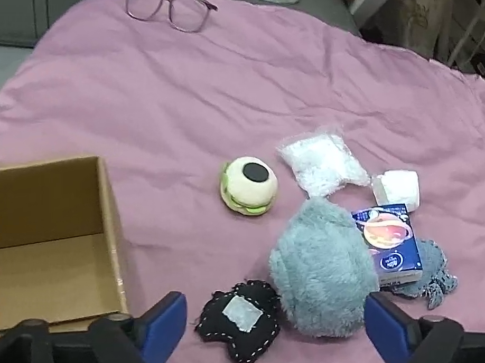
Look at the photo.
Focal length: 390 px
The gripper's maximum opening is 5 centimeters. Is the blue-grey plush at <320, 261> narrow enough to go between the fingers?
Nope.
If the blue-grey plush at <320, 261> marks the destination, how far should the blue tissue pack at <385, 228> travel left/right, up/down and forward/back as the camera sees it? I need it in cm.
6.7 centimeters to the left, 1.7 centimeters down, 7.8 centimeters back.
